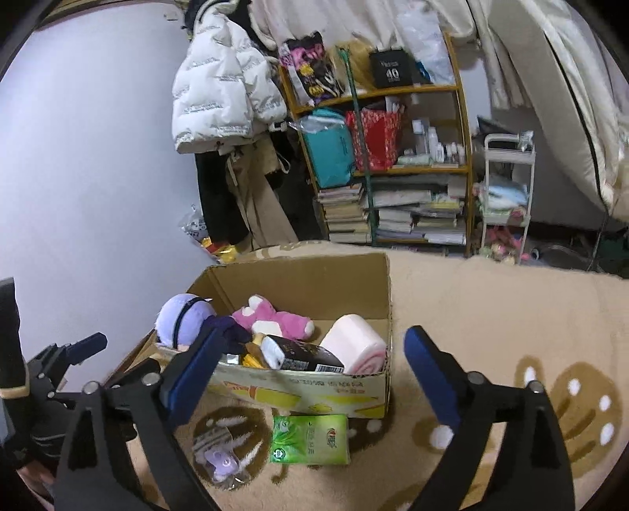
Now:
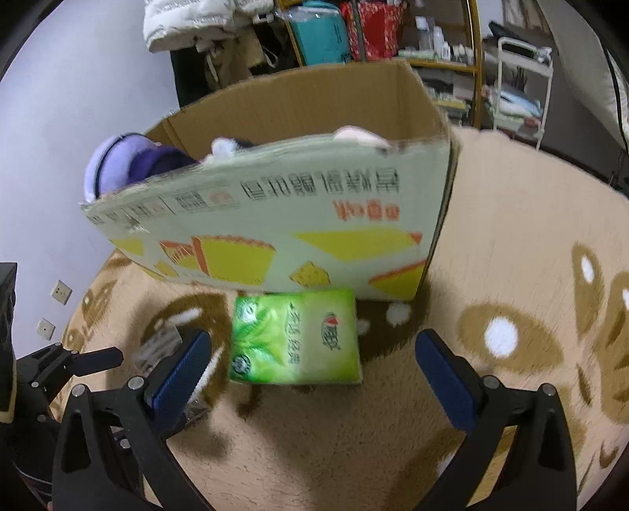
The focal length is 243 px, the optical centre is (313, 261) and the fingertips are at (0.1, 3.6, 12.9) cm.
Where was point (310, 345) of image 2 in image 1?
[320, 445]
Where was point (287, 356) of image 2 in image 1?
[307, 450]
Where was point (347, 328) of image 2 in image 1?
[341, 436]
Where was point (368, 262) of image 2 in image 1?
[353, 404]
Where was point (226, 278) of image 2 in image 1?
[266, 402]
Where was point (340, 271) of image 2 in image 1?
[338, 407]
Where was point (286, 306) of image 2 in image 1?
[306, 424]
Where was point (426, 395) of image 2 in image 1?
[389, 471]
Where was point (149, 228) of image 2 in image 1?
[219, 375]
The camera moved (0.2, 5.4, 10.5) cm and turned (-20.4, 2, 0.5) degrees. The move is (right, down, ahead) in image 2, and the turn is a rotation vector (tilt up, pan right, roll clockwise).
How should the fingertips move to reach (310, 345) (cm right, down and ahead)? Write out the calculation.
In image 1: (320, 445)
Lens distortion: too large to triangulate
Estimated depth ≈ 11.9 cm
Right of the camera ≈ -0.1 cm
Down from the camera ≈ 4.3 cm
Offset = (right, down, depth) - fingertips = (-0.1, 4.3, 11.9) - (0.1, 3.6, 12.9) = (-0.2, 0.7, -1.0) cm
Between the fingers? yes
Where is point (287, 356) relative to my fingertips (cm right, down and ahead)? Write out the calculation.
In image 1: (307, 450)
Lens distortion: too large to triangulate
Estimated depth ≈ 11.9 cm
Right of the camera ≈ -1.4 cm
Down from the camera ≈ 5.0 cm
Offset = (right, down, depth) - fingertips = (-1.4, 5.0, 11.9) - (0.1, 3.6, 12.9) = (-1.5, 1.4, -1.0) cm
Between the fingers? maybe
